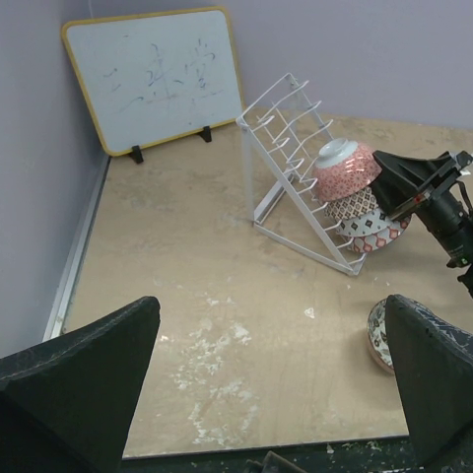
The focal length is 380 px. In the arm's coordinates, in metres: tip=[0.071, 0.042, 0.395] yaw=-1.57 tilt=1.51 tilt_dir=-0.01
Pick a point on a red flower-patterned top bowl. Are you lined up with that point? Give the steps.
Red flower-patterned top bowl: at (345, 167)
Going straight down, the gripper lands at: (224, 464)
Error right in the image ~ 0.126 m
Error up in the image ~ 0.345 m
Image right, in the arm's axes = (cos(yaw), sin(yaw)) = (cos(-1.57), sin(-1.57)) = (0.001, -1.000)
Image up, in the arm's axes = (-sin(yaw), cos(yaw)) = (1.000, 0.001)
Move = error right * image right + error up * image up = 0.126 * (0.001, -1.000) + 0.345 * (1.000, 0.001) = (0.345, -0.126) m
Goal = tip + move = (0.071, 0.042) + (0.345, -0.126) = (0.416, -0.084) m
Length of the move = sqrt(0.345**2 + (-0.126)**2) = 0.367 m
Lined up (within 0.02 m)? 0.367 >= 0.02, so no
